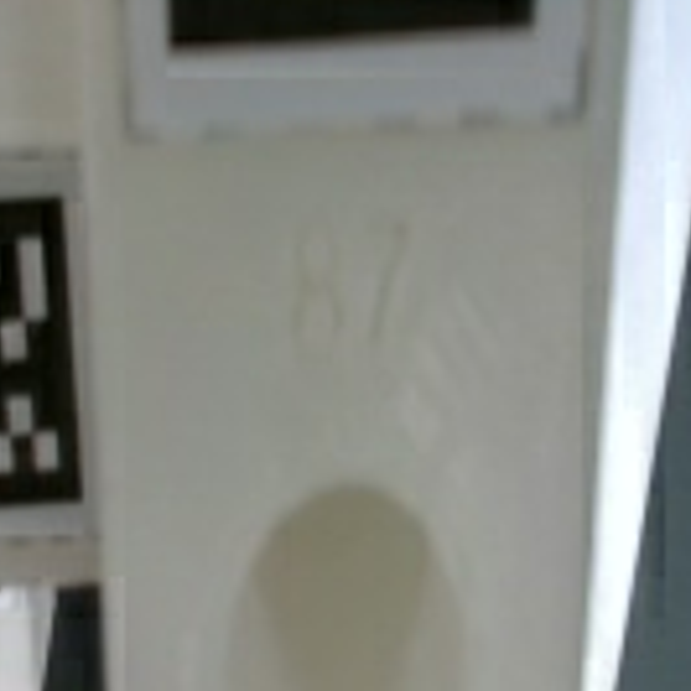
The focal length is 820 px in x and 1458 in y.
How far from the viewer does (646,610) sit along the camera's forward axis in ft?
0.730

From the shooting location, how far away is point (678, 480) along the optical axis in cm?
21.6

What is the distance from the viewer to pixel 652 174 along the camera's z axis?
169mm

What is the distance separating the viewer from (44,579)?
8.9cm

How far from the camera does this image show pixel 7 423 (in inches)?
3.37

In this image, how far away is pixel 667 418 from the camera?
0.212m

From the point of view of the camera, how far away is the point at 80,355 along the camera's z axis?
8.5 centimetres

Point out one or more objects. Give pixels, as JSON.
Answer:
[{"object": "broad white slab", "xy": [345, 506]}]

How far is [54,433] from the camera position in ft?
0.284
